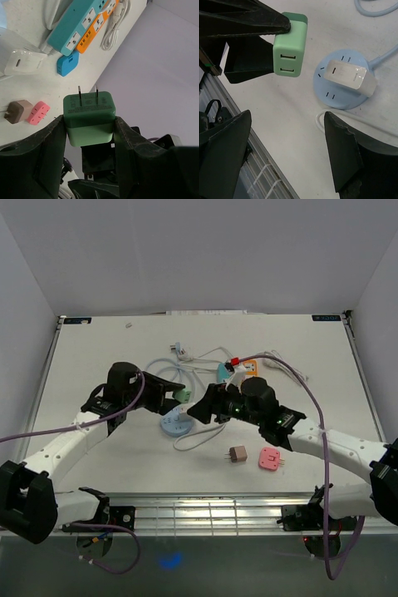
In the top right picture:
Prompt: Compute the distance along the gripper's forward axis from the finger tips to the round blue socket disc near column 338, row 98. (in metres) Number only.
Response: 0.092

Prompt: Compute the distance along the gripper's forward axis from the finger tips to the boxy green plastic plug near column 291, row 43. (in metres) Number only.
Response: 0.036

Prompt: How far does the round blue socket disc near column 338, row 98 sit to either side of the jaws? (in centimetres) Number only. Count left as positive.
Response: -7.7

